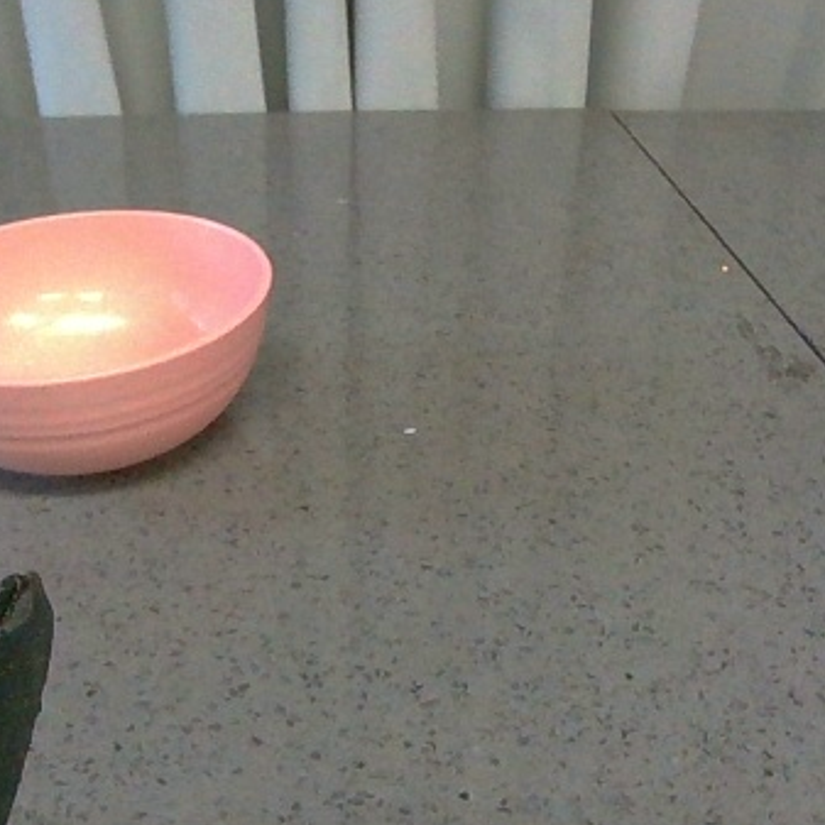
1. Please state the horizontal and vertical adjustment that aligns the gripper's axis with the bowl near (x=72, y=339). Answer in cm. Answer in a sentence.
To center the bowl near (x=72, y=339) on the tool axis, the gripper moves 11.5 centimetres left and 11.3 centimetres down.
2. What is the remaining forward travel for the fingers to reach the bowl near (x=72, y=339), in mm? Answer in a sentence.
For the fingertips to be even with the bowl near (x=72, y=339), the arm must advance 268 millimetres.
